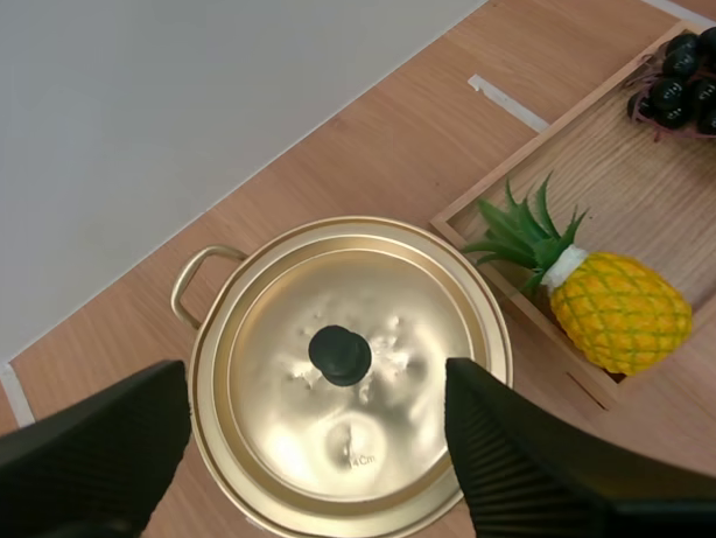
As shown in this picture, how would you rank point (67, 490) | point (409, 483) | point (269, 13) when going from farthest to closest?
point (269, 13) → point (409, 483) → point (67, 490)

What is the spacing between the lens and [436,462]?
0.22 meters

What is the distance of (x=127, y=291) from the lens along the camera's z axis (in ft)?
1.22

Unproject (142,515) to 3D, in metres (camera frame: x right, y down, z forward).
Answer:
(-0.043, 0.049, 0.092)

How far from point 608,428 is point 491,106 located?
0.842 ft

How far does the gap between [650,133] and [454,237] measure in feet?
0.56

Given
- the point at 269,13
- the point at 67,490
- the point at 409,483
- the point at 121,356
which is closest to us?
the point at 67,490

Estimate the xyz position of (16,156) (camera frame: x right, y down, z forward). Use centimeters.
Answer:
(-19.7, -6.5, 26.0)

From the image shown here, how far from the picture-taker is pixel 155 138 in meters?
0.31

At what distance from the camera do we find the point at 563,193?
1.062ft

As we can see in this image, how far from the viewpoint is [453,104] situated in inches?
15.10

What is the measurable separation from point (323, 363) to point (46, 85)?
212 millimetres

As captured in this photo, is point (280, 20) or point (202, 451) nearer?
point (202, 451)

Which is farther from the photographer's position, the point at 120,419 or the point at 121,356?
the point at 121,356

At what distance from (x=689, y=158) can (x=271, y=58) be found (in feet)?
1.00

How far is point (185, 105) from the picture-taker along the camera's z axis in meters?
0.30

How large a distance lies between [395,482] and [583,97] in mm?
326

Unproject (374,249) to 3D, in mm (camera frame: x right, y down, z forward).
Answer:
(10, -12, 267)

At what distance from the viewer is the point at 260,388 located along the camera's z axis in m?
0.25

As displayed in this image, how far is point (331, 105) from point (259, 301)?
0.682 ft

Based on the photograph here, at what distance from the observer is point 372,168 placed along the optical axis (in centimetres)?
37.4

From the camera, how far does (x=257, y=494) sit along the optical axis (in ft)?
0.73
